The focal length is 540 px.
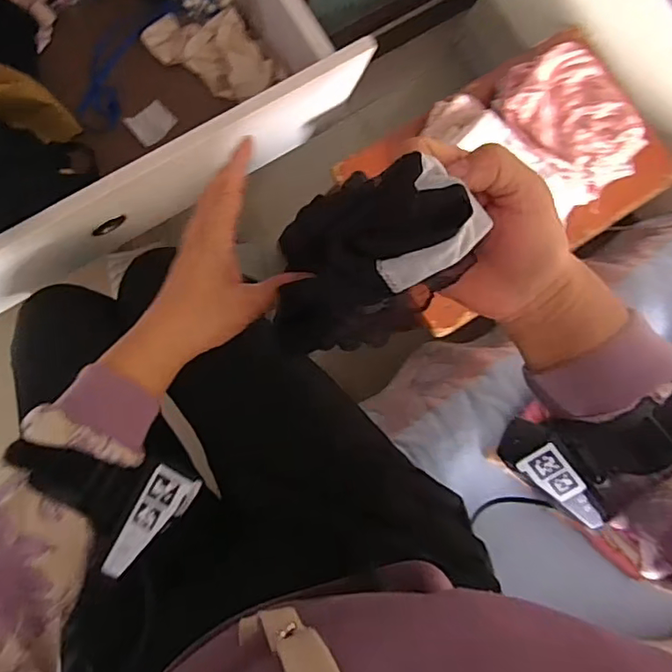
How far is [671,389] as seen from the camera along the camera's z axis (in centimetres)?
33.3

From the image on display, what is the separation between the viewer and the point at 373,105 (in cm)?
111.5

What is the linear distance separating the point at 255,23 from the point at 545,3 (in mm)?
391

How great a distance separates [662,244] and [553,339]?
1.412 feet

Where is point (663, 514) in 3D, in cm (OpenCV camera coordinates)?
(17.5, 9.5, 34.3)

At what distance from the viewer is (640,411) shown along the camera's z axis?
1.087ft

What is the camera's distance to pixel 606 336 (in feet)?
1.088

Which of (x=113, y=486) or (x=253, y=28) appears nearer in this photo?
(x=113, y=486)

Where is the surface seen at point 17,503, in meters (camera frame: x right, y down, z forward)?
(-0.169, 0.087, 0.269)

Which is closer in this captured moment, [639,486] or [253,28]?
[639,486]

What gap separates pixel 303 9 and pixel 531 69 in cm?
25.1

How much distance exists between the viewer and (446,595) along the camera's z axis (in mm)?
276

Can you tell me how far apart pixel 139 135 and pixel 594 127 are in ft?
1.627

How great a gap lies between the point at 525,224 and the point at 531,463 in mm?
144

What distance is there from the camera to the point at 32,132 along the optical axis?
1.786ft

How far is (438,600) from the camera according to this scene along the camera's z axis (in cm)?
27.4

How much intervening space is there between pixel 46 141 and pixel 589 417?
1.928 ft

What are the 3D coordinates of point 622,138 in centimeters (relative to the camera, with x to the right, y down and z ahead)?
(29.1, -21.2, 60.3)

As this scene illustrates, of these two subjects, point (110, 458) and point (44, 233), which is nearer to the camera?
point (110, 458)

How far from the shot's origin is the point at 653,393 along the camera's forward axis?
1.084ft

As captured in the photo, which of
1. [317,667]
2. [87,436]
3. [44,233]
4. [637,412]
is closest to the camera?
[317,667]

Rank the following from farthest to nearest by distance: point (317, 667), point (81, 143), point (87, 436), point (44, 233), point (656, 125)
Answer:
point (656, 125), point (81, 143), point (44, 233), point (87, 436), point (317, 667)

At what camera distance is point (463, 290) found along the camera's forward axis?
0.318 m
